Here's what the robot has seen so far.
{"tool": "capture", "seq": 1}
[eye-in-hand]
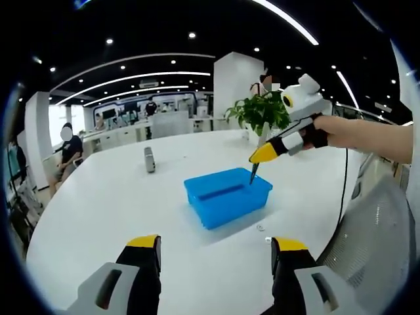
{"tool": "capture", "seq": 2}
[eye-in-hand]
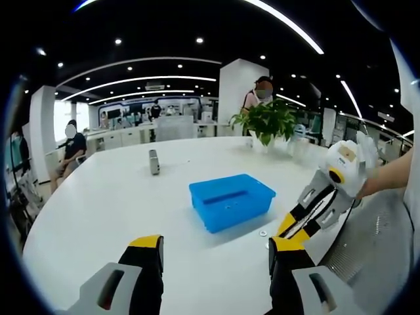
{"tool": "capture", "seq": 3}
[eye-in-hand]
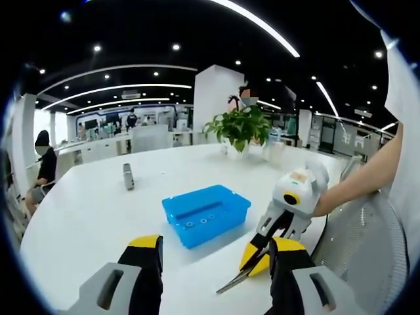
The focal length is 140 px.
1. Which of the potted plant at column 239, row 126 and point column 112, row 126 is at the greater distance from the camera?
point column 112, row 126
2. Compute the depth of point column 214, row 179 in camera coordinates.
approximately 21.4 in
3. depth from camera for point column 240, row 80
approximately 112.3 in
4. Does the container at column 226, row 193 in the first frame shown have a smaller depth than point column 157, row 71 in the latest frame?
yes
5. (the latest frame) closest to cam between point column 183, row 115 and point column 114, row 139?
point column 114, row 139
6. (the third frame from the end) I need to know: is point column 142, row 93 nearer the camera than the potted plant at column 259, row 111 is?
no
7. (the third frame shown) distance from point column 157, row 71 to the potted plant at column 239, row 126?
approximately 150.6 in
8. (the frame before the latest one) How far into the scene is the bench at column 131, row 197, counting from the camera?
approximately 13.0 in
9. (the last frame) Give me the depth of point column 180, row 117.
approximately 181.5 in
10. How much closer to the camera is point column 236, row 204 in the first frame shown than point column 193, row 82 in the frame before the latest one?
154.7 in
